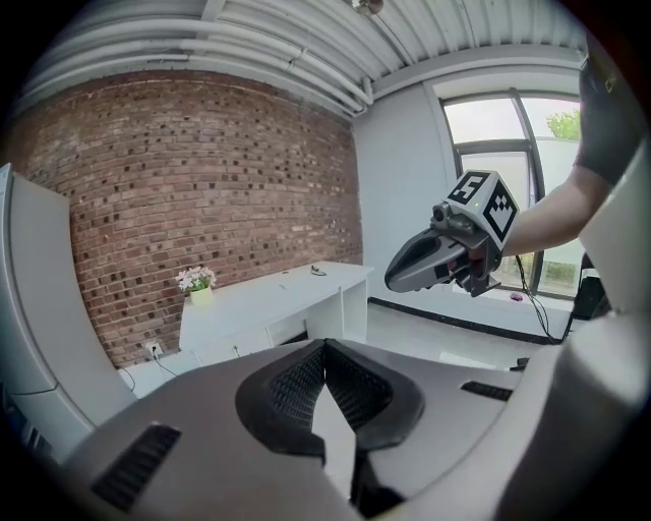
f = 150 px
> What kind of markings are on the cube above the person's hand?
It has black-and-white, blocky square markers on its faces.
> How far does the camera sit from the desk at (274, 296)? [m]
Roughly 0.79 metres
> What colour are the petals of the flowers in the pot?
The petals are mostly white with some pink.
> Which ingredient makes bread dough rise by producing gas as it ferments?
Yeast
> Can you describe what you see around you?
I see a room with a brick wall on one side and a large window in a pale wall on the other. There's a white desk with a pot of flowers on it, and a tall, pale cabinet-like object stands at the left. On the right, a person's arm is reaching out with a handheld device.
